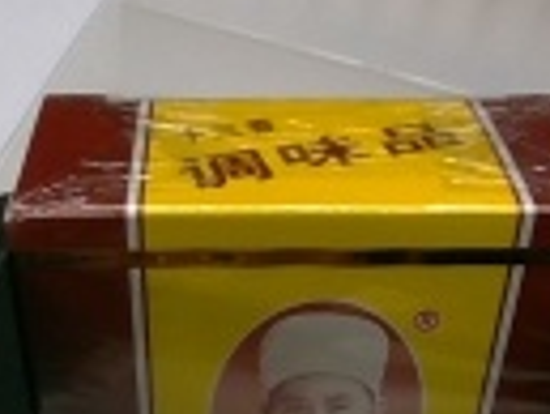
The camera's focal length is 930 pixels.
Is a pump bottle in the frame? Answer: No
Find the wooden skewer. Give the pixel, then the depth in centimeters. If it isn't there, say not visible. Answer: not visible
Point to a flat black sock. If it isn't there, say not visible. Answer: not visible
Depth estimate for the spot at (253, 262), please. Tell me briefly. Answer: Maybe 8.3 cm.
